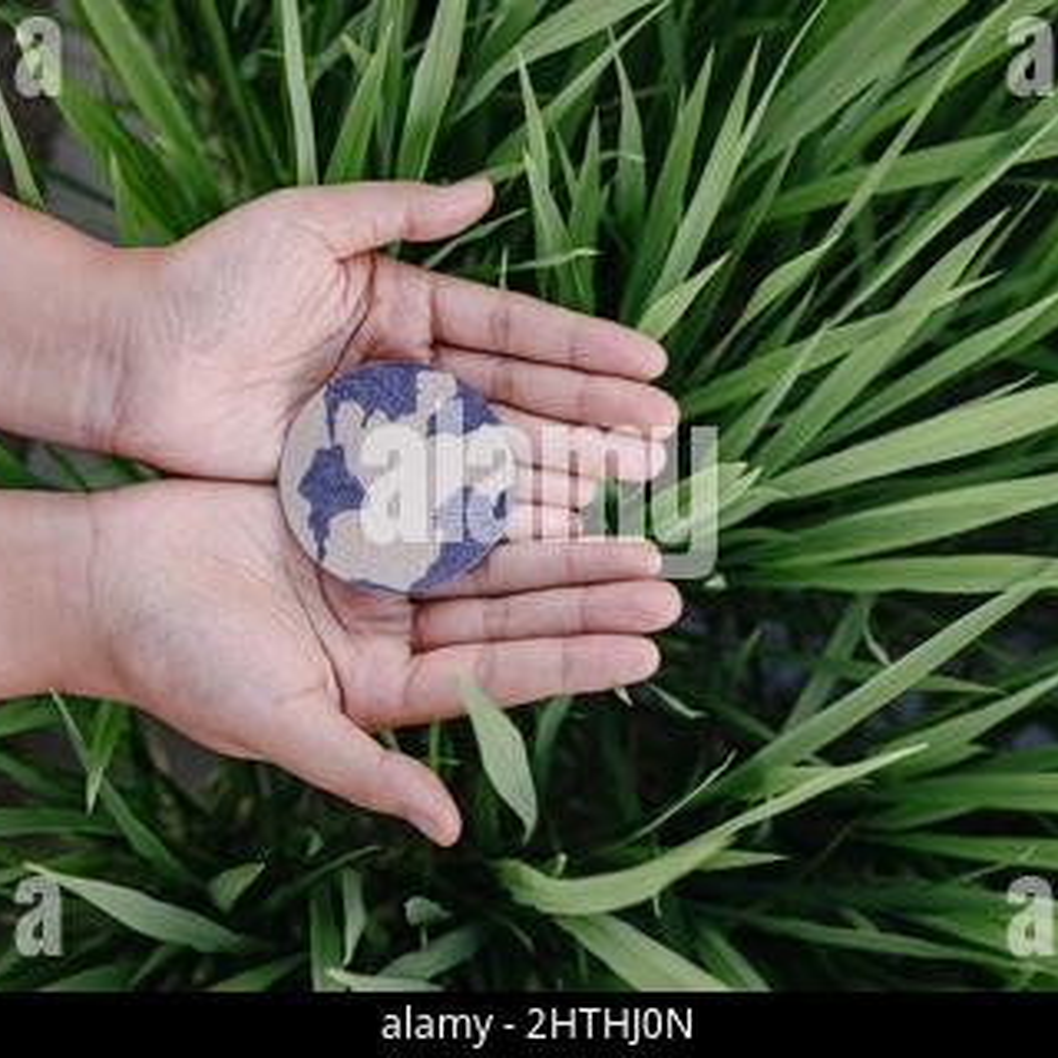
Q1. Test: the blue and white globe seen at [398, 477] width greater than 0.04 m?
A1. yes

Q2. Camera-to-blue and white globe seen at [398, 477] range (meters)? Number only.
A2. 0.65

